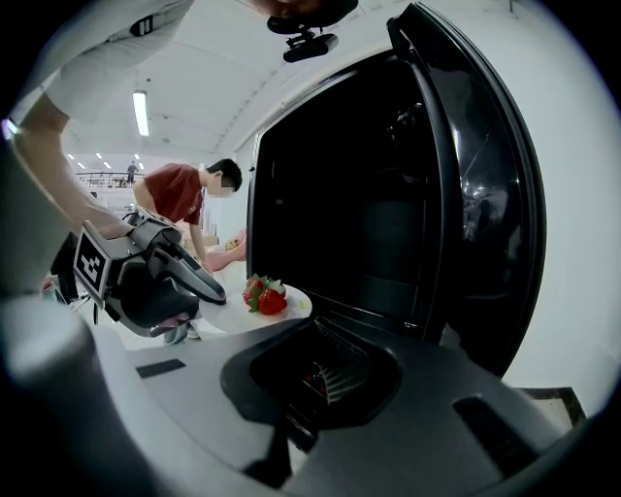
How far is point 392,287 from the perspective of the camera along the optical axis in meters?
0.368

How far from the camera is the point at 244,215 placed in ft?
6.962

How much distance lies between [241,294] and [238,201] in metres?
2.517

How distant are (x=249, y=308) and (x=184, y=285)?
8.6 centimetres

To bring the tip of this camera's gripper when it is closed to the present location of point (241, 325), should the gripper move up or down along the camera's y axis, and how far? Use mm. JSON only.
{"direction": "down", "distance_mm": 35}

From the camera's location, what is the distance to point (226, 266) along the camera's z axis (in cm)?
128.2

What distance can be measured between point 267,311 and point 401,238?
35.5cm

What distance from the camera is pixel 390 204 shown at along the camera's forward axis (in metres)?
0.359

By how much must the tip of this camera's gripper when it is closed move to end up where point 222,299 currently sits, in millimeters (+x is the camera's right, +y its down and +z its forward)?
(-107, 14, 56)

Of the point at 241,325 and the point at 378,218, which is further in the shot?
the point at 378,218

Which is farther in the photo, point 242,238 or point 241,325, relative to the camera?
point 242,238

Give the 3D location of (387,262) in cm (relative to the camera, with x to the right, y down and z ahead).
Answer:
(20.6, 4.5, 37.5)

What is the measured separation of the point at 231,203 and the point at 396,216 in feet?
9.187

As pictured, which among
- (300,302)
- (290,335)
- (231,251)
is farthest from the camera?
(231,251)

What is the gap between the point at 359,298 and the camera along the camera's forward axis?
42.7 centimetres

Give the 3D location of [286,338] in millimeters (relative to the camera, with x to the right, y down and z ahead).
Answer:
(-14, 51, 73)

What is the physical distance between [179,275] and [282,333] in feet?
0.507

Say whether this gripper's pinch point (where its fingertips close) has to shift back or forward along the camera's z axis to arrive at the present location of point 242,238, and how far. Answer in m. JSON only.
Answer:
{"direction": "forward", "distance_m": 1.570}

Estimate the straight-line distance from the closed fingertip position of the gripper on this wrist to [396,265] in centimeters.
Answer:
34.4

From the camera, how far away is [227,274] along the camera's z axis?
1222mm

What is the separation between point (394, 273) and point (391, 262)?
3.0 cm

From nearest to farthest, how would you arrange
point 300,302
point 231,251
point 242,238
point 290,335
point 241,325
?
point 290,335 → point 241,325 → point 300,302 → point 231,251 → point 242,238

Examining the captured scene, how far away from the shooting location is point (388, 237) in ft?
1.216

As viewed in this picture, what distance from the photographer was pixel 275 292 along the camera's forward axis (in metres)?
0.178

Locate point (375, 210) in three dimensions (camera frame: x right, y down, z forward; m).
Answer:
(0.178, -0.102, 0.386)

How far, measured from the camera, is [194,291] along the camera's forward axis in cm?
14.4

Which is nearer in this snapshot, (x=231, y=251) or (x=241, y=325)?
(x=241, y=325)
